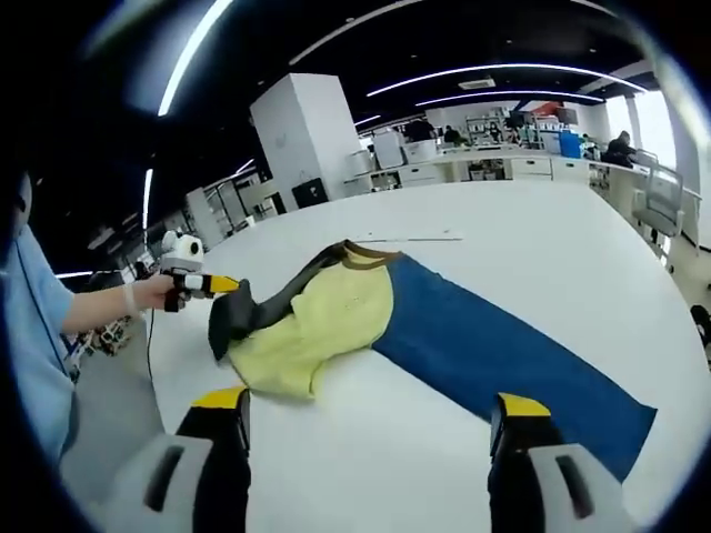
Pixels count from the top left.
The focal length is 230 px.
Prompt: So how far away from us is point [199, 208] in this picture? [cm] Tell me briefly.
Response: 453 centimeters or so.

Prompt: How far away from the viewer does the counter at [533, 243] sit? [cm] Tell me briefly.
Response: I'd estimate 34 centimeters.

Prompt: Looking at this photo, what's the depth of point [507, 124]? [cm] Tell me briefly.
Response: About 392 centimeters.

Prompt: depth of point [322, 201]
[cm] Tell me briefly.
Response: Maybe 264 centimeters.

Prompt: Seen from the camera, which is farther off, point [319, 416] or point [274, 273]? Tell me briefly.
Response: The more distant is point [274, 273].

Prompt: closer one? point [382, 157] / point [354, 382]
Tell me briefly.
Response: Closer: point [354, 382]

